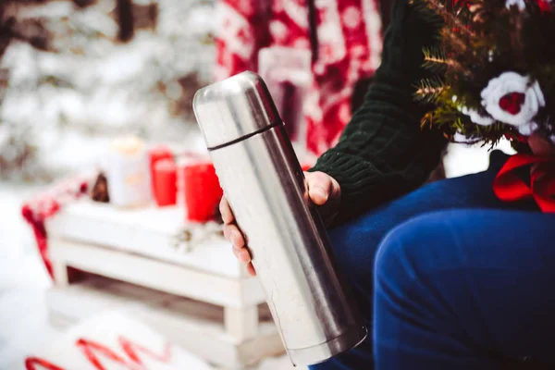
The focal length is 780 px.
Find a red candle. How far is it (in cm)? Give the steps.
Pixel: (201, 191)
Edge pixels: (198, 160), (203, 221)
Span in the image = sqrt((203 - 198)^2 + (221 - 160)^2) = 61 px
Real span ≈ 9.6 cm
Distance from the camera = focal length * real span / span in the image = 780 * 9.6 / 61 = 122.8 cm
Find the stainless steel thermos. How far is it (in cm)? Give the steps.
Pixel: (277, 219)
Edge pixels: (224, 80), (332, 355)
Span in the image = sqrt((332 - 224)^2 + (355 - 80)^2) = 295 px
Real span ≈ 30.4 cm
Distance from the camera = focal length * real span / span in the image = 780 * 30.4 / 295 = 80.4 cm
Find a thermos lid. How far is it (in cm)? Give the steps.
Pixel: (234, 109)
Edge pixels: (198, 121), (271, 97)
Span in the image = sqrt((271 - 198)^2 + (121 - 97)^2) = 77 px
Real span ≈ 7.8 cm
Distance from the camera = focal length * real span / span in the image = 780 * 7.8 / 77 = 79.0 cm
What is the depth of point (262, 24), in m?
1.425
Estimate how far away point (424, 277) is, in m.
0.727
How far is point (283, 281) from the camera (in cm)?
80.5
